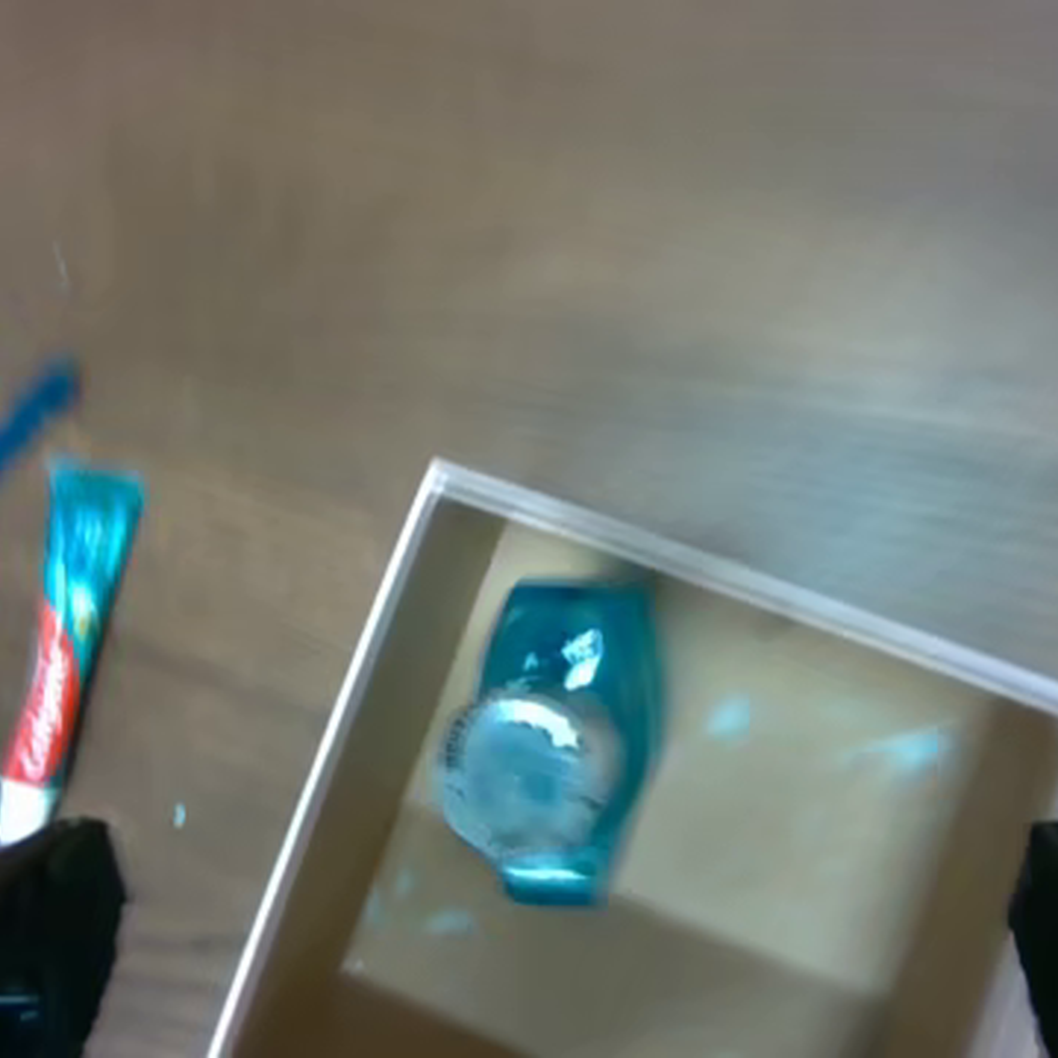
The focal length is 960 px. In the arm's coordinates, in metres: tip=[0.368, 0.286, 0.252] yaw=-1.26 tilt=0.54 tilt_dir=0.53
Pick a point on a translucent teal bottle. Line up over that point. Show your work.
Translucent teal bottle: pixel (551, 745)
Spot straight below the gripper: (611, 759)
Offset right in the picture ≈ -0.011 m
Offset up in the picture ≈ 0.002 m
Picture right, in the arm's axes = (cos(yaw), sin(yaw)) = (cos(-1.26), sin(-1.26)) = (0.306, -0.952)
Picture up, in the arm's axes = (-sin(yaw), cos(yaw)) = (0.952, 0.306)
Move = offset right × picture right + offset up × picture up = -0.011 × (0.306, -0.952) + 0.002 × (0.952, 0.306) = (-0.001, 0.011) m
Goal = tip + move = (0.368, 0.286) + (-0.001, 0.011) = (0.367, 0.297) m
Distance to move = √((-0.001)² + 0.011²) = 0.011 m
Already lined up (within 0.02 m)? 0.011 < 0.02, so yes
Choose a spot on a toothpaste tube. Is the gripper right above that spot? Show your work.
Toothpaste tube: pixel (95, 495)
Spot straight below the gripper: (611, 759)
Offset right in the picture ≈ -0.214 m
Offset up in the picture ≈ 0.073 m
Picture right, in the arm's axes = (cos(yaw), sin(yaw)) = (cos(-1.26), sin(-1.26)) = (0.306, -0.952)
Picture up, in the arm's axes = (-sin(yaw), cos(yaw)) = (0.952, 0.306)
Move = offset right × picture right + offset up × picture up = -0.214 × (0.306, -0.952) + 0.073 × (0.952, 0.306) = (0.004, 0.226) m
Goal = tip + move = (0.368, 0.286) + (0.004, 0.226) = (0.372, 0.512) m
Distance to move = √(0.004² + 0.226²) = 0.226 m
Lined up (within 0.02 m)? 0.226 ≥ 0.02, so no
